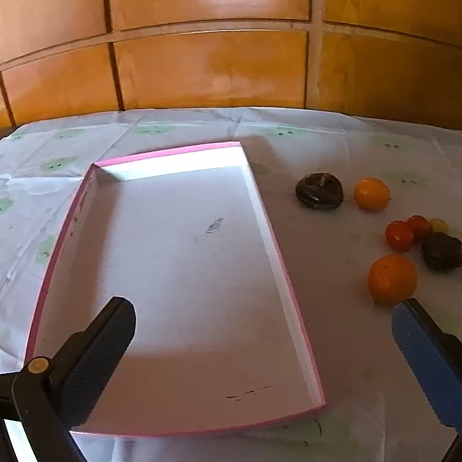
Is the small orange at (x=392, y=276) or the dark fruit at (x=316, y=190) the nearer one?
small orange
For my lab report, what is the width of the dark fruit at (x=316, y=190) (cm)? Digits only.
4.8
How far from the camera would you say the pink-rimmed tray is (cm)? Digits only.
27.8
